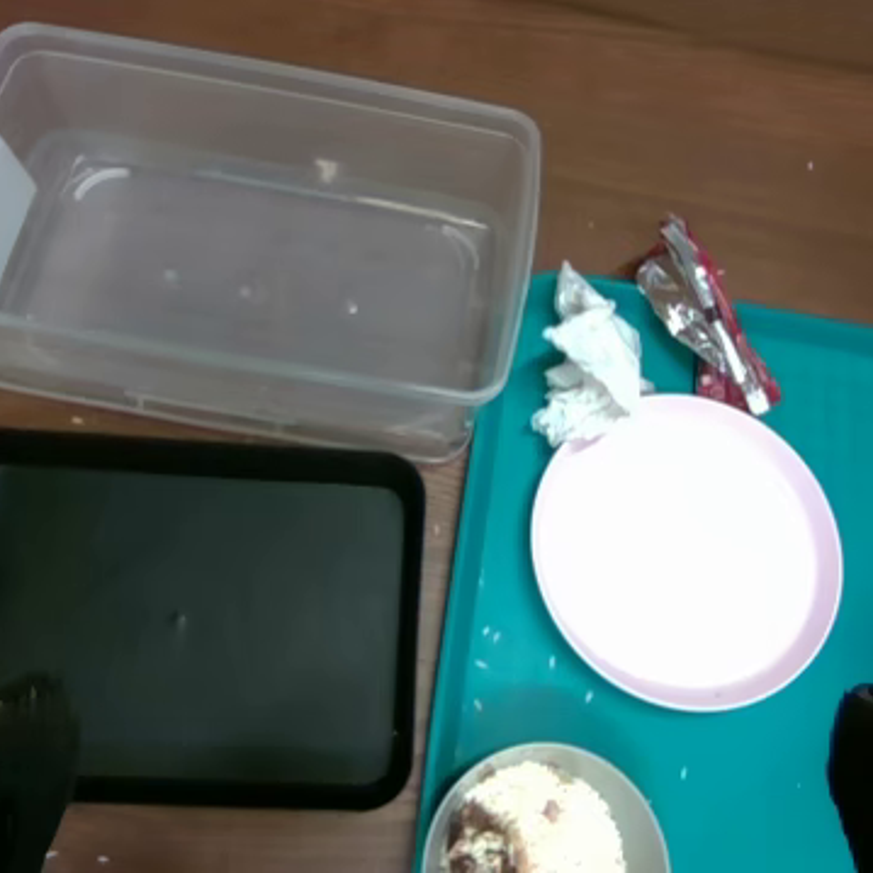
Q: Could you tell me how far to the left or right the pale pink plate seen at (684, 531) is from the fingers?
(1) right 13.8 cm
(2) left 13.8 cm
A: (1)
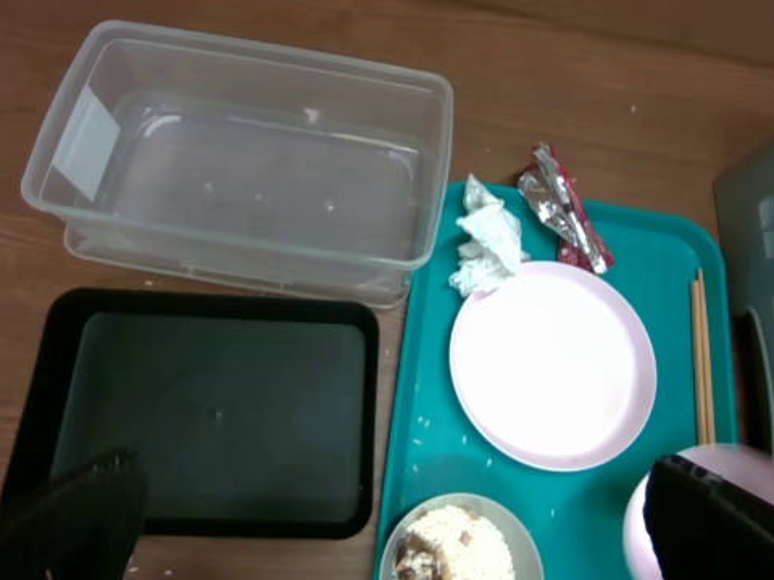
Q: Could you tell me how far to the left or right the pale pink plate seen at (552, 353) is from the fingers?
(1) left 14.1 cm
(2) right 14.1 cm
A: (2)
